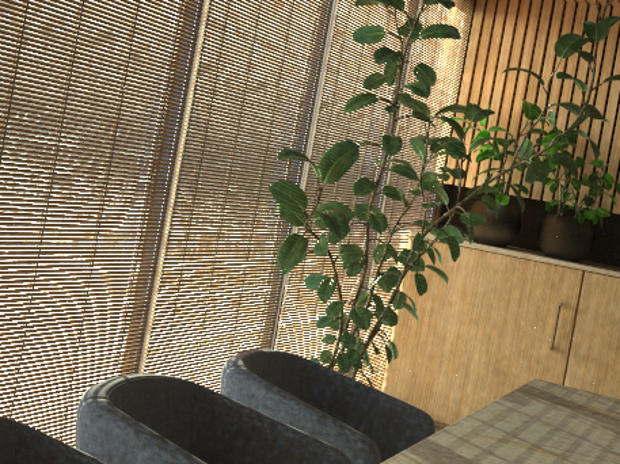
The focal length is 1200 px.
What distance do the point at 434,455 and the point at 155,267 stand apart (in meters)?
2.05

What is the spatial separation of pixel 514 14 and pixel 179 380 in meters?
5.96

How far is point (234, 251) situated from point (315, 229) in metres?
1.06

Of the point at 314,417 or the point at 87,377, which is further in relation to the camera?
the point at 87,377

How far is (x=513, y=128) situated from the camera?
8.81 metres

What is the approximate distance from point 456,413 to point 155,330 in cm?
372

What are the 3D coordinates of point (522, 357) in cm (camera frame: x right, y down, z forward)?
(140, 82, 818)

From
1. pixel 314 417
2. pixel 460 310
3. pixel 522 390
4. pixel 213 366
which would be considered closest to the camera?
pixel 314 417

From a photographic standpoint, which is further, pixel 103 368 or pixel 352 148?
pixel 352 148

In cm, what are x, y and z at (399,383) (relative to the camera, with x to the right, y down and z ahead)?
(61, 104, 846)

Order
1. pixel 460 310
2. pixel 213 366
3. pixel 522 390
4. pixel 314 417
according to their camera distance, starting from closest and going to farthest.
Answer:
pixel 314 417 → pixel 522 390 → pixel 213 366 → pixel 460 310

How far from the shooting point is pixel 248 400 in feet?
12.7

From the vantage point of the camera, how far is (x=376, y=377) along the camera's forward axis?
27.3 feet

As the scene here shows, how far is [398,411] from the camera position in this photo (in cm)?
431

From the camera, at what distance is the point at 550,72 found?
8.72 meters

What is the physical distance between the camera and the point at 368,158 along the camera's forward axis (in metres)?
7.29

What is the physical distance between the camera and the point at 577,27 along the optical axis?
28.4ft

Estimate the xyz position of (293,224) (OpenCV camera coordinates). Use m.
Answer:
(-0.09, -0.04, 6.18)

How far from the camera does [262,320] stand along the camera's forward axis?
6.18 meters

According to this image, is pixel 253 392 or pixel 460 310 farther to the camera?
pixel 460 310

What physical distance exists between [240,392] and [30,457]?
4.10 ft

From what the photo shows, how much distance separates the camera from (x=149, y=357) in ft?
16.6

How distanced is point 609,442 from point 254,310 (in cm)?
282
